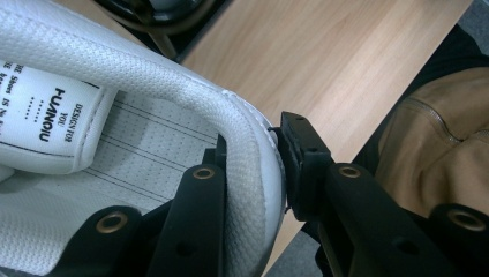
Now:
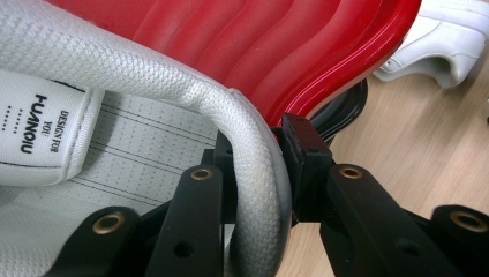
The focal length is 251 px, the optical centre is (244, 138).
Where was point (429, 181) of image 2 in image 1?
[357, 48]
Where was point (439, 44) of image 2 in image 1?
out of view
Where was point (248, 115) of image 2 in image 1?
moved
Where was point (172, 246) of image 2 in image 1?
on the gripper
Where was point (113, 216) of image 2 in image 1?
on the gripper
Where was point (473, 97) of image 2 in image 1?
out of view
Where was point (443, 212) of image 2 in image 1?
on the gripper
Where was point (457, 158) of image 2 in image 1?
[388, 27]
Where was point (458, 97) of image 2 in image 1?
out of view
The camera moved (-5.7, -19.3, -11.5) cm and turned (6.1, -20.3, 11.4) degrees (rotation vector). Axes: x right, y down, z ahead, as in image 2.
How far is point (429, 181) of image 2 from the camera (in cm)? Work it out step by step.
In image 1: (357, 48)
Lens distortion: small
With the camera's turn undone = (357, 48) rotated by (-6.1, 20.3, -11.4) degrees = (457, 24)
Disparity in y = 24 - 181 = -157 px
Pixels from centre = 24 - 138 = -114 px
Depth = (focal length · move down - pixels from centre · move ahead) / disparity = (251 · (-19.3) - (-114) · (-11.5)) / (-157) = (-4844.3 - 1311) / (-157) = -6155.3 / (-157) = 39.2 cm
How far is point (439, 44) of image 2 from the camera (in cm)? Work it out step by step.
In image 1: out of view, so can't triangulate
Depth ≈ 33.3 cm
